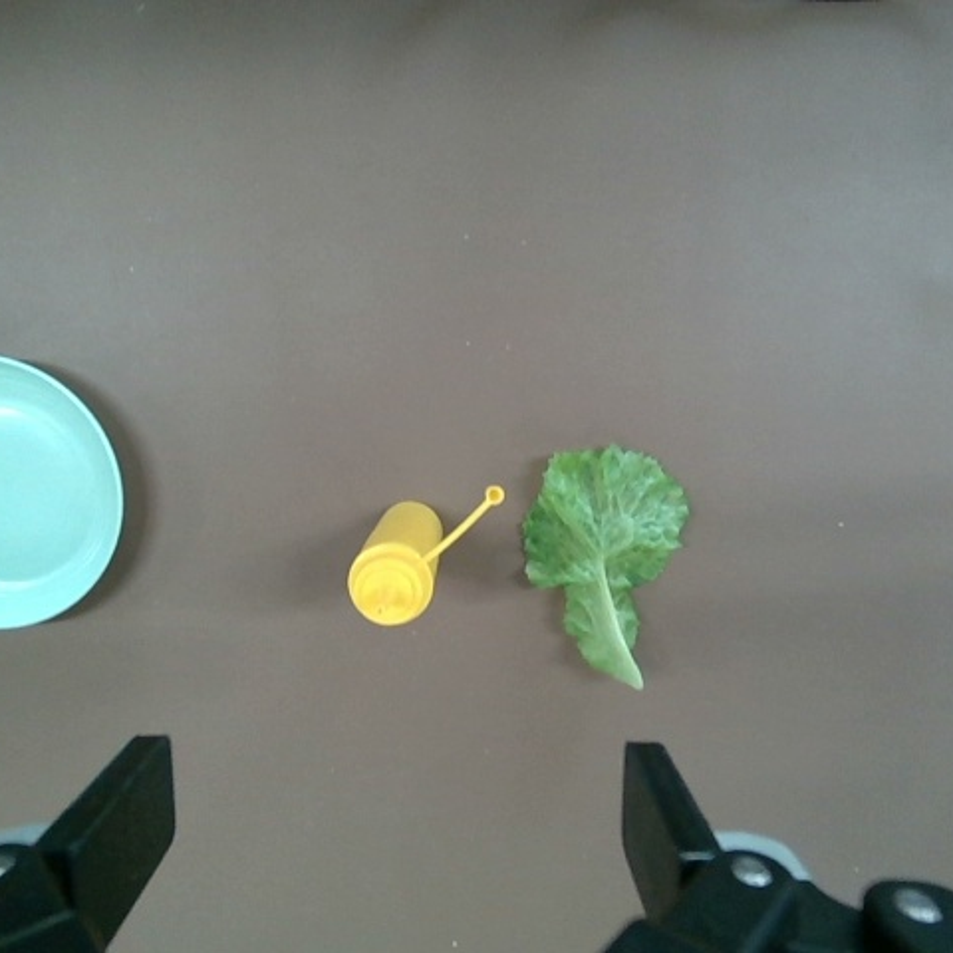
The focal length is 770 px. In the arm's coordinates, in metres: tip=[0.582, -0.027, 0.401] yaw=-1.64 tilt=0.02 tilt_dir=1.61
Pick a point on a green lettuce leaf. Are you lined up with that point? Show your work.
Green lettuce leaf: pixel (606, 517)
Where the gripper would land: (449, 496)
Error right in the picture ≈ 0.112 m
Error up in the picture ≈ -0.014 m
Picture right, in the arm's axes = (cos(yaw), sin(yaw)) = (cos(-1.64), sin(-1.64)) = (-0.069, -0.998)
Picture up, in the arm's axes = (-sin(yaw), cos(yaw)) = (0.998, -0.069)
Move = error right · picture right + error up · picture up = 0.112 · (-0.069, -0.998) + (-0.014) · (0.998, -0.069) = (-0.022, -0.111) m
Target = tip + move = (0.582, -0.027) + (-0.022, -0.111) = (0.560, -0.138) m
Distance to move = √((-0.022)² + (-0.111)²) = 0.113 m
Lined up (within 0.02 m)? 0.113 ≥ 0.02, so no
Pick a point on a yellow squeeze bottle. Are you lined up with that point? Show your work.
Yellow squeeze bottle: pixel (396, 566)
Where the gripper would land: (449, 496)
Error right in the picture ≈ -0.026 m
Error up in the picture ≈ -0.018 m
Picture right, in the arm's axes = (cos(yaw), sin(yaw)) = (cos(-1.64), sin(-1.64)) = (-0.069, -0.998)
Picture up, in the arm's axes = (-sin(yaw), cos(yaw)) = (0.998, -0.069)
Move = error right · picture right + error up · picture up = -0.026 · (-0.069, -0.998) + (-0.018) · (0.998, -0.069) = (-0.016, 0.027) m
Target = tip + move = (0.582, -0.027) + (-0.016, 0.027) = (0.566, 0.000) m
Distance to move = √((-0.016)² + 0.027²) = 0.031 m
Lined up (within 0.02 m)? 0.031 ≥ 0.02, so no
